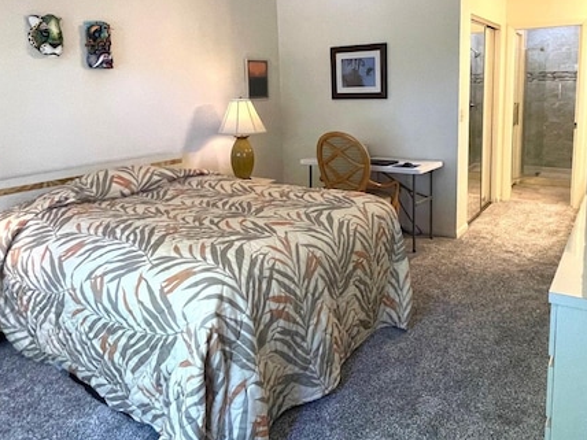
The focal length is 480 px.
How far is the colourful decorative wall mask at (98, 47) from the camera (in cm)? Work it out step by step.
Edges: (96, 20), (99, 69)
Real span: about 32.9 cm
Apparent span = sqrt((99 - 96)^2 + (69 - 20)^2) = 49 px
Distance = focal length * real span / apparent span = 480 * 32.9 / 49 = 322.3 cm
